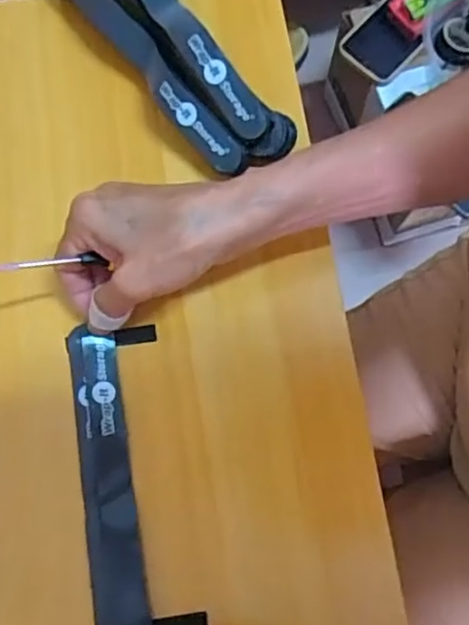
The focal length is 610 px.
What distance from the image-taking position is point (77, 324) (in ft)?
1.199

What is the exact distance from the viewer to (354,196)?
1.051 feet

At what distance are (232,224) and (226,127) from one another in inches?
3.79

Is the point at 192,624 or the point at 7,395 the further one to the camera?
the point at 7,395

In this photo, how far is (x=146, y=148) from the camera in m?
0.416

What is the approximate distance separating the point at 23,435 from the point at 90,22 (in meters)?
0.271

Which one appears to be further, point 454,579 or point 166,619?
point 454,579

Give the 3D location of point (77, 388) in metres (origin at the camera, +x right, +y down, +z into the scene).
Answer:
(-0.092, 0.045, 0.352)

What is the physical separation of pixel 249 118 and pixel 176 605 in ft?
0.912

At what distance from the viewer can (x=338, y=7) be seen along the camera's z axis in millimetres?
1011

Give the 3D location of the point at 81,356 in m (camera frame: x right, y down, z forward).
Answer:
(-0.090, 0.026, 0.353)

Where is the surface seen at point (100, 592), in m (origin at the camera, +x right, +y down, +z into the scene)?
(-0.072, 0.150, 0.320)

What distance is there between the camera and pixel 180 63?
0.363 meters

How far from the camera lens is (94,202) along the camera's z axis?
31.3 centimetres

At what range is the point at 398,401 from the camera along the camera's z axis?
451mm

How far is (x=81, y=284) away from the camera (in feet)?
1.142

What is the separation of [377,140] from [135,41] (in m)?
0.175

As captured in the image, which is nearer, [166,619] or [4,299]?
[166,619]

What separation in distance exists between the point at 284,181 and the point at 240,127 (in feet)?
0.256

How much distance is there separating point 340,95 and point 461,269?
54.5 cm

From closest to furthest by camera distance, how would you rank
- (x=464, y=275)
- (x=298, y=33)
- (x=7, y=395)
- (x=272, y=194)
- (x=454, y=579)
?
(x=272, y=194)
(x=7, y=395)
(x=454, y=579)
(x=464, y=275)
(x=298, y=33)

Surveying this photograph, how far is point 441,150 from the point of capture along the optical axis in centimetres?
31.8

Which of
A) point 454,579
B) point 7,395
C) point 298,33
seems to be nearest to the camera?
point 7,395
